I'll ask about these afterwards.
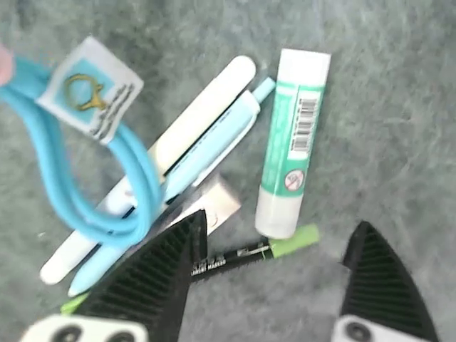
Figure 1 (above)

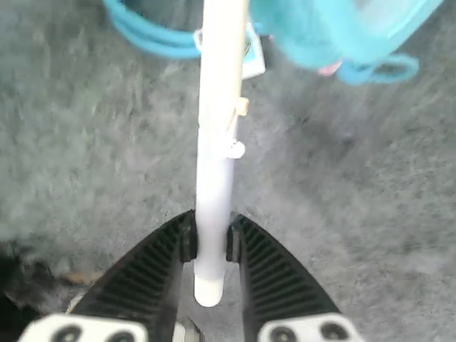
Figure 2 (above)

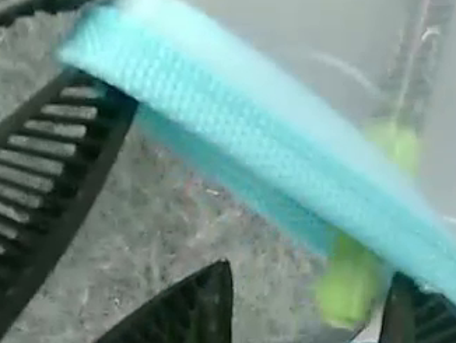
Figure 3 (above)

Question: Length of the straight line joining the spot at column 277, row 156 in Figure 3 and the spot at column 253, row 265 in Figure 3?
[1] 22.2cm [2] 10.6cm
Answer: 2

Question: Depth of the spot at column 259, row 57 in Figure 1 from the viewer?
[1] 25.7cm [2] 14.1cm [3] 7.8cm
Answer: 2

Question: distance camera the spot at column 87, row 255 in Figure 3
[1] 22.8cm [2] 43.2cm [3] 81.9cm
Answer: 1

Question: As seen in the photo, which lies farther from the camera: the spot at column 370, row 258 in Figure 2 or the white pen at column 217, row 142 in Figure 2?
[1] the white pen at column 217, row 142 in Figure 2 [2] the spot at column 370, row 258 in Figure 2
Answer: 2

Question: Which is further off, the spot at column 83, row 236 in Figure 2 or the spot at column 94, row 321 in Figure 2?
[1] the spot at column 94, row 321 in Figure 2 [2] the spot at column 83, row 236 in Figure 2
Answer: 2

